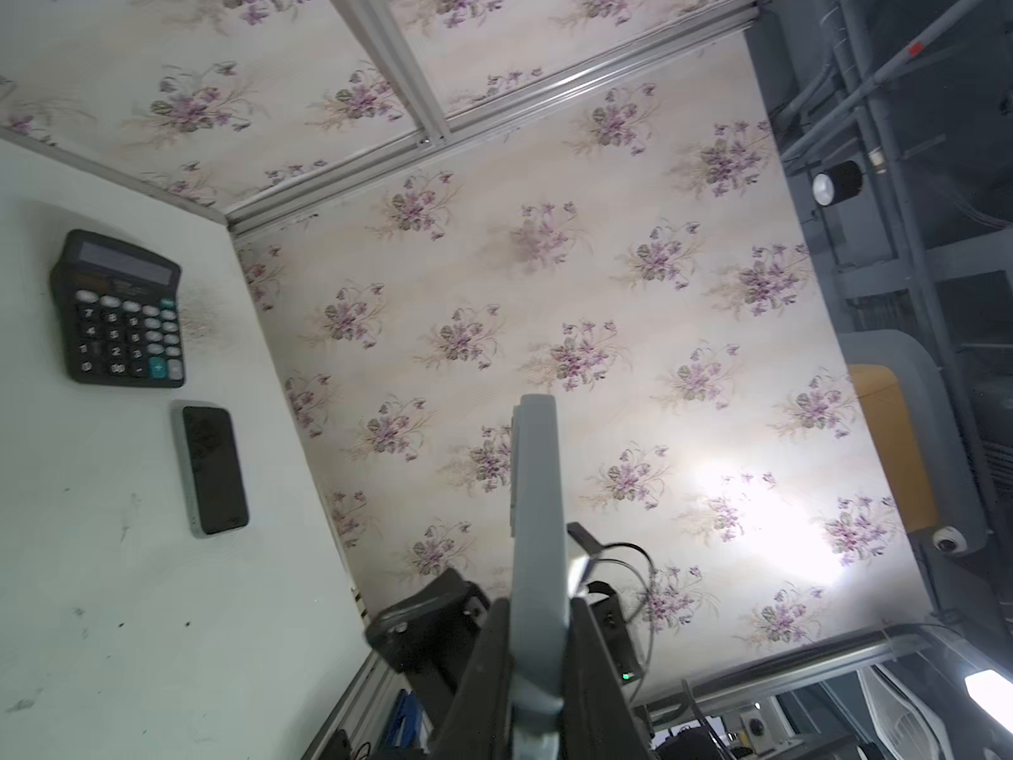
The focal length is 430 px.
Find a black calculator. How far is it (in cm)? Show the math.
Pixel: (113, 281)
Edges: (113, 238), (121, 385)
Apparent size = √((121 - 113)² + (385 - 238)²) = 147 px
Physical size ≈ 14.7 cm
Depth = focal length × physical size / apparent size = 430 × 14.7 / 147 = 43.0 cm
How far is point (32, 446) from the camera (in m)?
0.368
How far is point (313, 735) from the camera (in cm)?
55.4
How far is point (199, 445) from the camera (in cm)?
51.5
